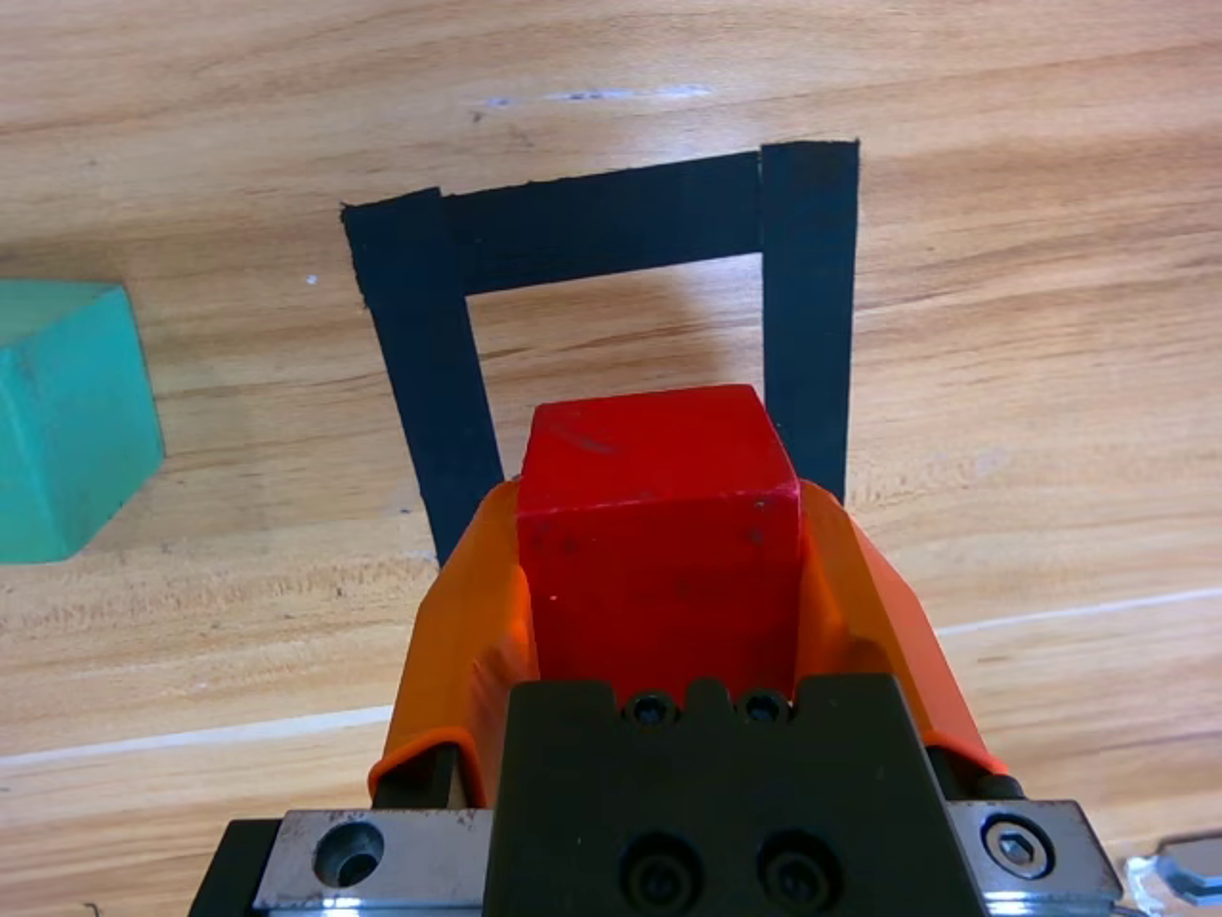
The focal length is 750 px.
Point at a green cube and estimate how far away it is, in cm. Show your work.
Pixel: (83, 447)
Edge pixels: (82, 283), (82, 547)
Apparent span = 547 - 283 = 264 px
Physical span ≈ 5.1 cm
Distance = focal length × physical span / apparent span = 750 × 5.1 / 264 = 14.5 cm
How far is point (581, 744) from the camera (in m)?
0.074
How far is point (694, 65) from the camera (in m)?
0.138
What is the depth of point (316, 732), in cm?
21.0
